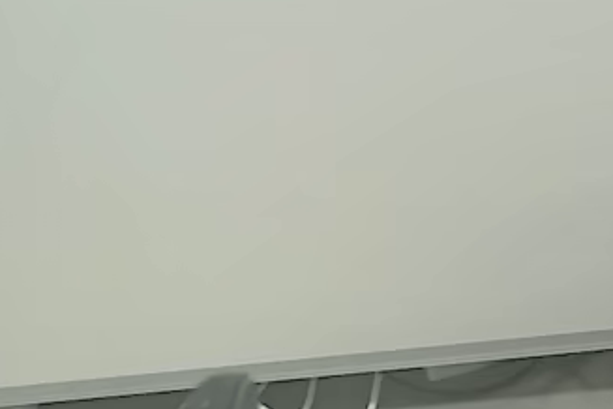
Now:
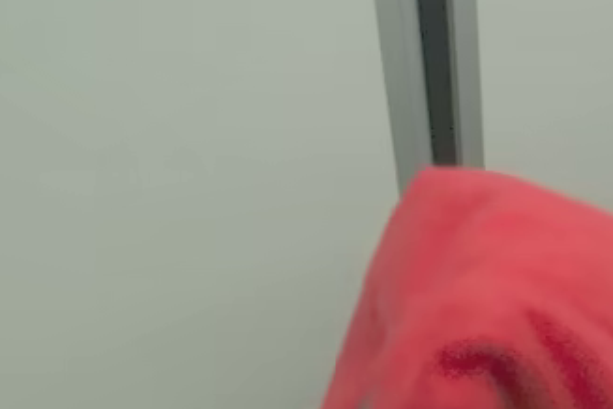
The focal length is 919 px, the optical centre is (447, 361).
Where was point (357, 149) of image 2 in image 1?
out of view
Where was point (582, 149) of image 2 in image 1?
out of view
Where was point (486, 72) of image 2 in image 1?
out of view
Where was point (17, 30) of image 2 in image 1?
out of view
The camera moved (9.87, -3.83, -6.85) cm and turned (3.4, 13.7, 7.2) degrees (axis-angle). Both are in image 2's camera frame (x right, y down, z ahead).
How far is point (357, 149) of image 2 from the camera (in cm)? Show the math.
Match in image 1: out of view, so can't triangulate
Depth by eye ≈ 71.6 cm
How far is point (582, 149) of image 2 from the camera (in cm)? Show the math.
Match in image 1: out of view, so can't triangulate
Depth by eye ≈ 76.3 cm
